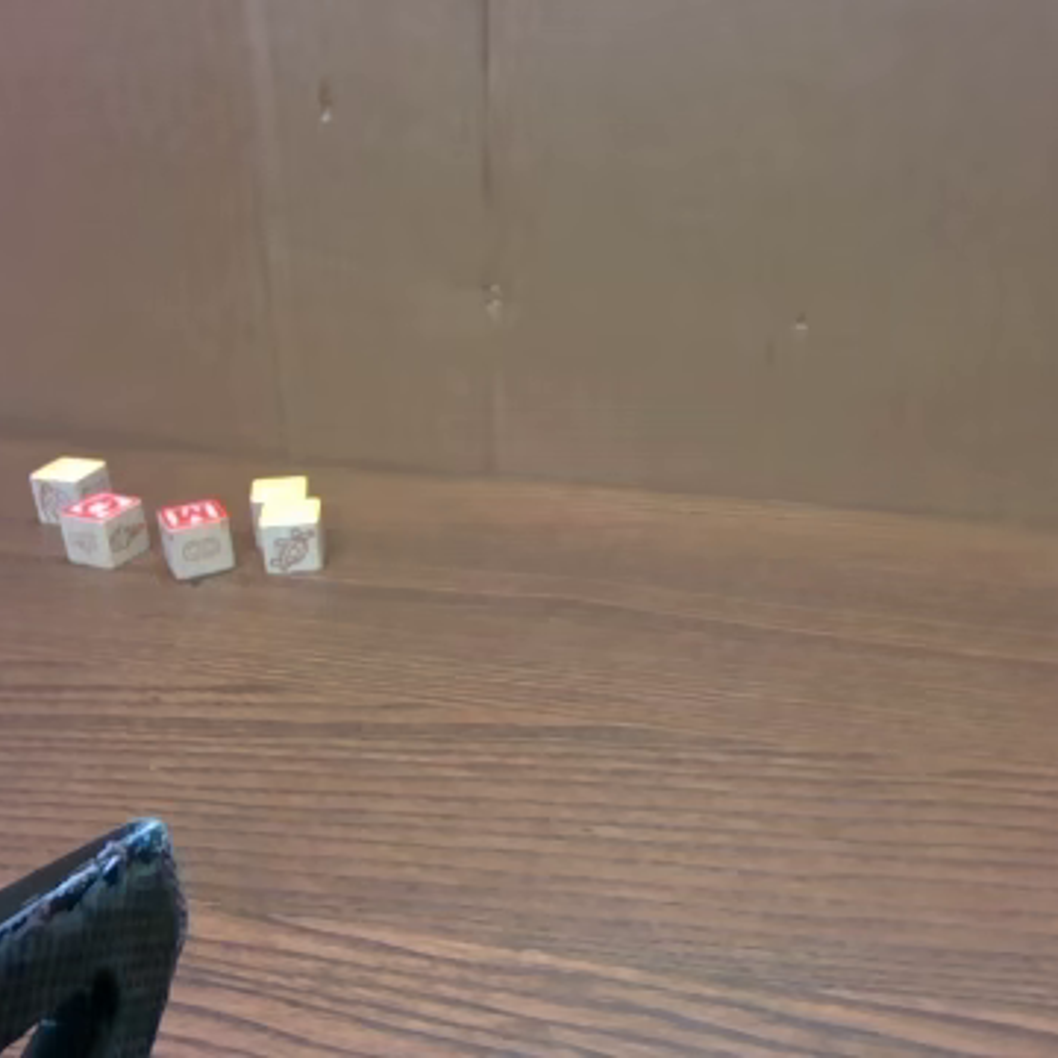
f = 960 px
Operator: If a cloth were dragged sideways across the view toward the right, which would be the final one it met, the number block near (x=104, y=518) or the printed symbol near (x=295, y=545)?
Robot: the printed symbol
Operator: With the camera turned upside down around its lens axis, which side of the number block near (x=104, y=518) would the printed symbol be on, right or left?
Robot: left
